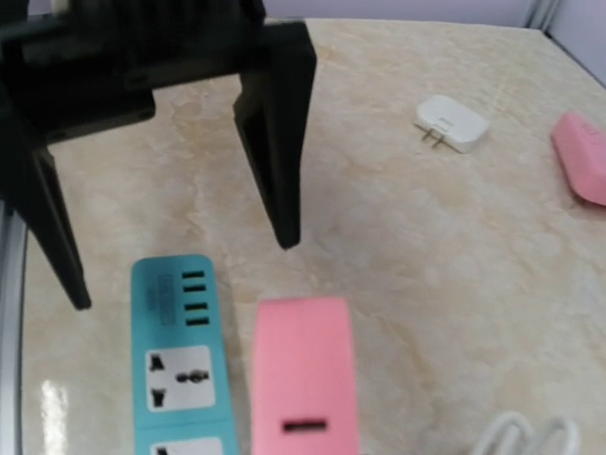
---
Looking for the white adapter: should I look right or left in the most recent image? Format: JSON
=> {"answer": "right"}
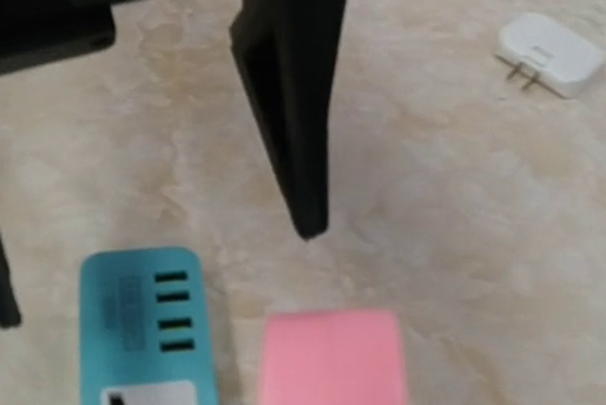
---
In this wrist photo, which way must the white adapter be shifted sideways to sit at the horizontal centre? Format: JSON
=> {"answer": "left"}
